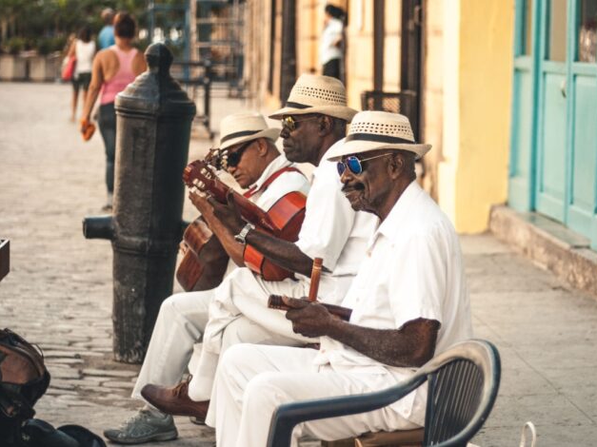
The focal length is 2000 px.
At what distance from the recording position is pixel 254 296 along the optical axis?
7.96 metres

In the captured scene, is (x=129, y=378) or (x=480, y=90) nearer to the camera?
(x=129, y=378)

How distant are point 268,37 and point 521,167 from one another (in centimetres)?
2774

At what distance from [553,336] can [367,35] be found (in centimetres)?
1292

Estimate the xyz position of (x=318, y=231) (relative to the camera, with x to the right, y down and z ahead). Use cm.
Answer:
(7, 3, 746)

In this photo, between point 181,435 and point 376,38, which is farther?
point 376,38

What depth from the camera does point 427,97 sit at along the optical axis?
707 inches

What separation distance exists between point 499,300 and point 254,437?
602 cm

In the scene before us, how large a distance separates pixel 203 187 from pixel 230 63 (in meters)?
45.9

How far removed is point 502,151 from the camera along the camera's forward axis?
1585 centimetres

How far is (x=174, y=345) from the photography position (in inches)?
343

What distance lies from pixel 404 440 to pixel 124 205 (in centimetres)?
462

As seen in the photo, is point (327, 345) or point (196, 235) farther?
point (196, 235)

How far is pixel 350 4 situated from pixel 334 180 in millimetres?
18170

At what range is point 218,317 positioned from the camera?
8.05m

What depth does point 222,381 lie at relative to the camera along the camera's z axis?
6883 millimetres

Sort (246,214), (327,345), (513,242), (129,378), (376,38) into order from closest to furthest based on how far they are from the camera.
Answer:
(327,345)
(246,214)
(129,378)
(513,242)
(376,38)

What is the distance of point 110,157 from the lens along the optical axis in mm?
18754

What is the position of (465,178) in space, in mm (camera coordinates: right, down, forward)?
(1313, -357, 15740)

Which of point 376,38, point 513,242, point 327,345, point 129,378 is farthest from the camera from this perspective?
point 376,38

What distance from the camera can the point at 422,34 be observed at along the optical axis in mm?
18523

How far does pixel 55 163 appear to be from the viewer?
2721 cm

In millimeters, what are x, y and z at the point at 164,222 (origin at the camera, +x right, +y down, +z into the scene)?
(-707, -8, 10517)
